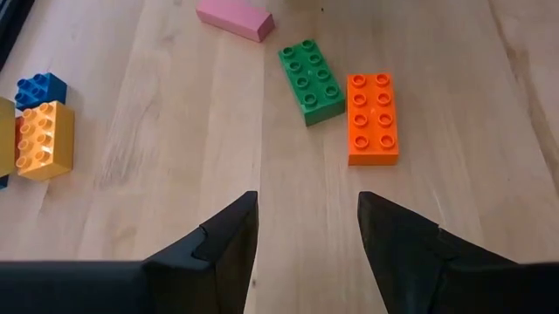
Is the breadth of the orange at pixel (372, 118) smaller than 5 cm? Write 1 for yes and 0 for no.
1
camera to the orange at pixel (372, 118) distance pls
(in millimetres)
The camera is 190 mm from the orange at pixel (372, 118).
